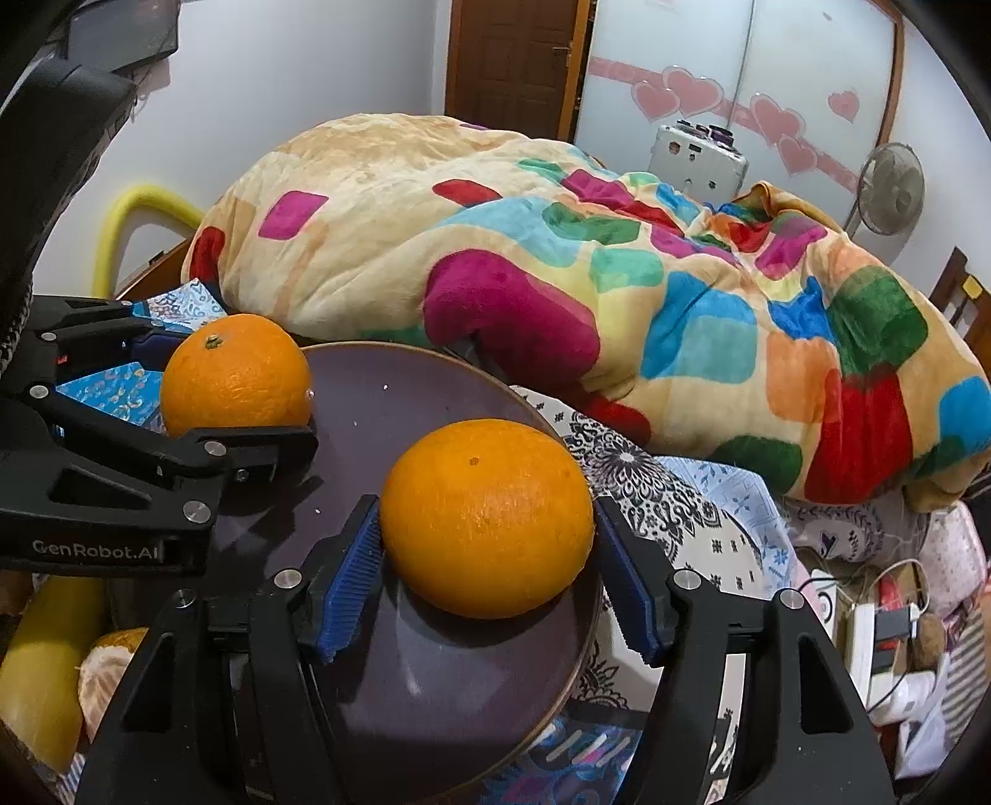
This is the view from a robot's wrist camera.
**How wide must the gripper open to fit around the small orange fruit near (487,504)?**
5.8 centimetres

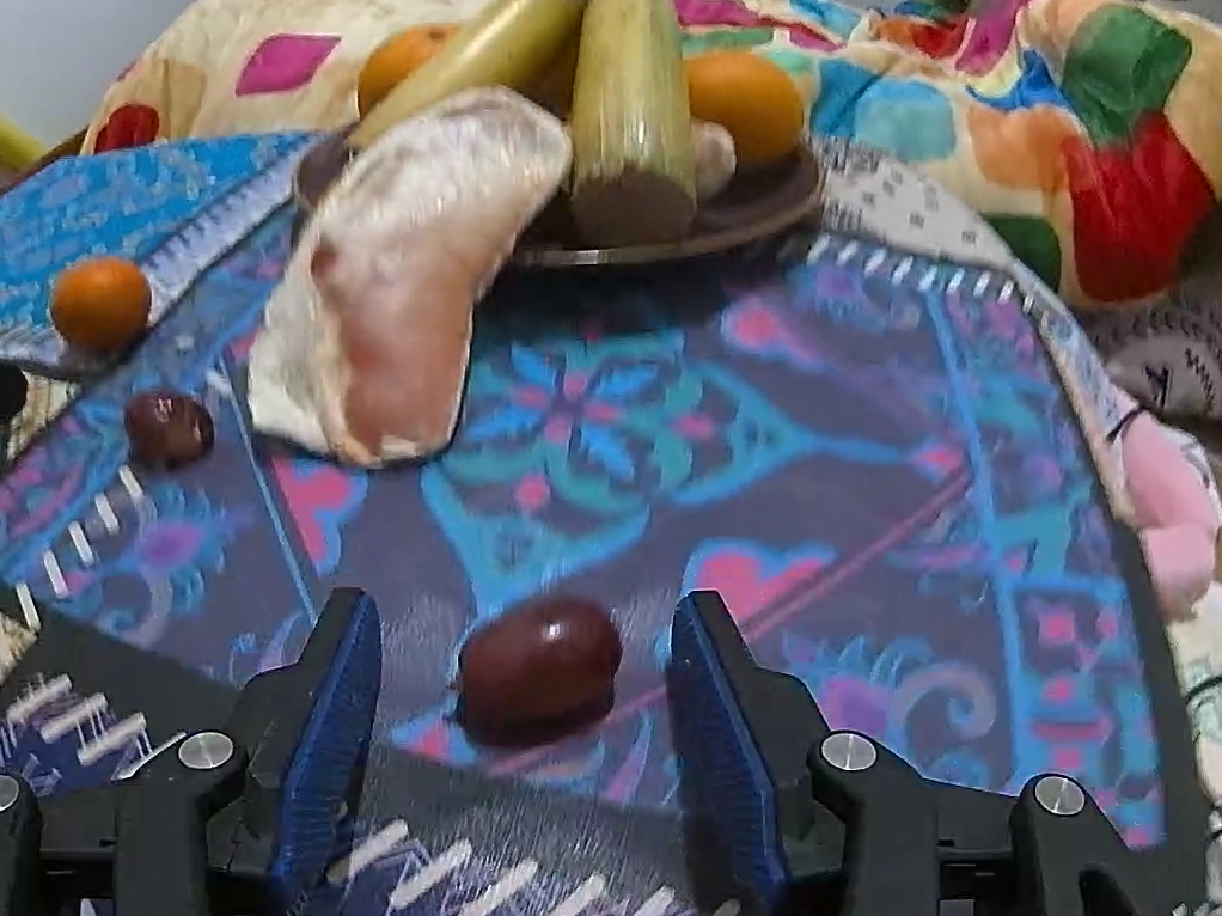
**How wide must the gripper open to fit around the smooth dark-red oval fruit near (538,666)?**
2.5 centimetres

